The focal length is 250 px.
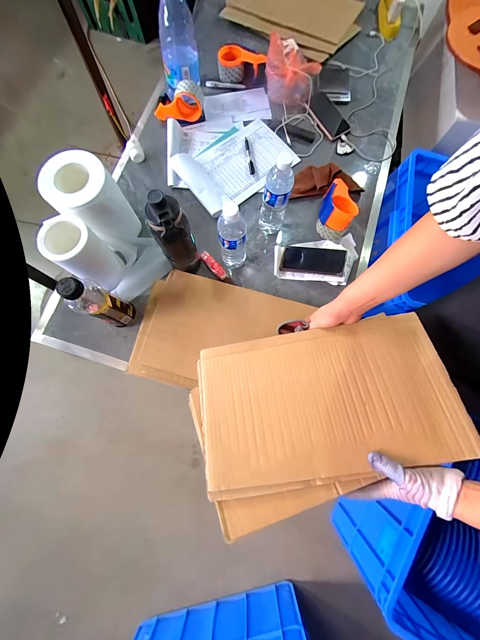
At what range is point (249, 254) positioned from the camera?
696mm

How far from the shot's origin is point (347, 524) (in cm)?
83.8

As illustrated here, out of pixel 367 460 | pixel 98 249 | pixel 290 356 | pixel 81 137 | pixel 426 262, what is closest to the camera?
pixel 426 262

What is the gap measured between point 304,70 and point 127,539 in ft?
5.45

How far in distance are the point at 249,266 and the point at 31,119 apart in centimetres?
146.4

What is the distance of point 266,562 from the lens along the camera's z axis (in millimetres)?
940

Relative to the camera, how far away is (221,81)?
0.83 meters

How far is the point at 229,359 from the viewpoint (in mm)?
503

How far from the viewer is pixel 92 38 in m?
1.46

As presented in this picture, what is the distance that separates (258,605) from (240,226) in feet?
3.89

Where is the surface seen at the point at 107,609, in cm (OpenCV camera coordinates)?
(-45.6, 99.2, 85.6)

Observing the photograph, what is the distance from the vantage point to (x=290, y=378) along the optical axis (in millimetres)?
467

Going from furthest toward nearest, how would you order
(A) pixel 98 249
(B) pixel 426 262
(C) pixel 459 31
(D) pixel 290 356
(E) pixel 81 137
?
(E) pixel 81 137 > (C) pixel 459 31 > (A) pixel 98 249 > (D) pixel 290 356 > (B) pixel 426 262

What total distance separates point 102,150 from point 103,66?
0.55m

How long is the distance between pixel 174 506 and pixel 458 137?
1.70m

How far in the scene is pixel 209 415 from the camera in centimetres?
45.9

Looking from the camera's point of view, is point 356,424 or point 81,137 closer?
point 356,424

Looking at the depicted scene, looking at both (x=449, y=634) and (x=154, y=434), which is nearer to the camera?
(x=449, y=634)

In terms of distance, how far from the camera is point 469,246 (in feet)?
1.04

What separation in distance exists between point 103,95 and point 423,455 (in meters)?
1.37

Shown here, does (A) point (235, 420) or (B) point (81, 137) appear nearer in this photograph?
(A) point (235, 420)

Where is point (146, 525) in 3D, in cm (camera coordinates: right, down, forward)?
(-35.4, 77.3, 94.0)

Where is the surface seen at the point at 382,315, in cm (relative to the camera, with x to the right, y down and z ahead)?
(28.1, -0.8, 49.4)
